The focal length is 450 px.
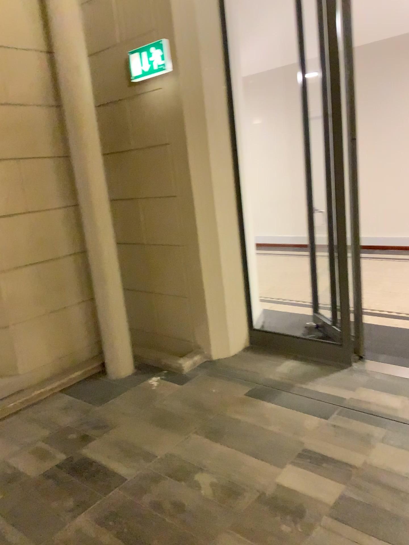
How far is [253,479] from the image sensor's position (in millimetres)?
2174

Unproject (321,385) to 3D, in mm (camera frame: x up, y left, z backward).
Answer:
(-780, -775, -2979)

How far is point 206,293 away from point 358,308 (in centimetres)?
112

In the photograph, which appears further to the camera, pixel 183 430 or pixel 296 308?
pixel 296 308

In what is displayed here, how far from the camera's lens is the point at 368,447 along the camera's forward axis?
232cm

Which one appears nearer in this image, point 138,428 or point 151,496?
point 151,496

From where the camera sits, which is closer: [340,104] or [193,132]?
[340,104]

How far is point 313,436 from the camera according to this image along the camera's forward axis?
8.05ft

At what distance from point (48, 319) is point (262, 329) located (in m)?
1.73

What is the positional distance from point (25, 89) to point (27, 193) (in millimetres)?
761

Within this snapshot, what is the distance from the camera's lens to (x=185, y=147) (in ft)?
10.7

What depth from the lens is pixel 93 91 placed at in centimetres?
376

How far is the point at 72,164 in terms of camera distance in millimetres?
3398

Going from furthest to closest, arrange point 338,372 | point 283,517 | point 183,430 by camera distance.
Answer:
point 338,372 → point 183,430 → point 283,517

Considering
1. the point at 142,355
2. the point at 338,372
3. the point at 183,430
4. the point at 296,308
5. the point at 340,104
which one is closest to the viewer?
the point at 183,430

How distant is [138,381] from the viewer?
337 centimetres

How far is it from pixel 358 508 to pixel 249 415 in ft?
2.99

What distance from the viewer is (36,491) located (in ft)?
7.37

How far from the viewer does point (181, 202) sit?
341 centimetres

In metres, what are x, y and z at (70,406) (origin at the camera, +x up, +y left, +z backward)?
(-0.95, 0.90, -3.06)

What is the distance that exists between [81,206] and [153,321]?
1208 millimetres

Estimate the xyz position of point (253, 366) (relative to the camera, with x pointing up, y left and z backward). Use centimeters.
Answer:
(-75, -37, -340)

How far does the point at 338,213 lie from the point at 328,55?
3.29 feet
